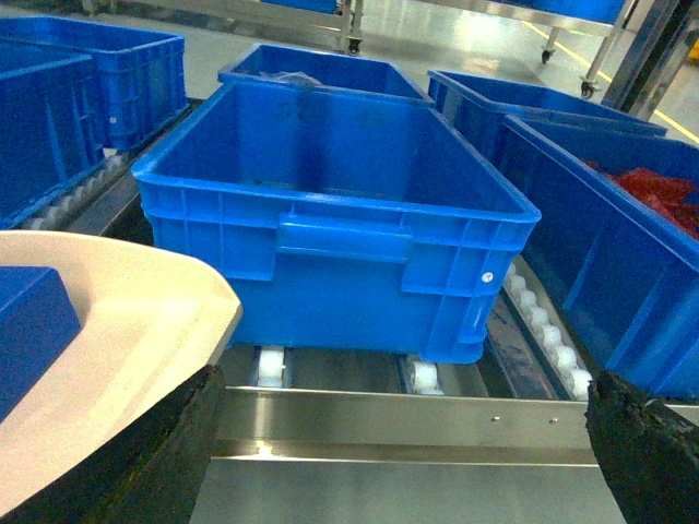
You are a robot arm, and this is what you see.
<question>does pixel (85,389) sit closer to the lens than pixel (311,300) does
A. No B. Yes</question>
<answer>B</answer>
<question>What's the depth to pixel (307,214)?
A. 71.7 cm B. 33.3 cm</question>
<answer>B</answer>
<question>I want to know how far pixel (165,40) is from the camera.
A. 157.5 cm B. 92.7 cm</question>
<answer>B</answer>
<question>farther from camera: pixel (513,155) than pixel (658,483)?
A. Yes B. No</question>
<answer>A</answer>
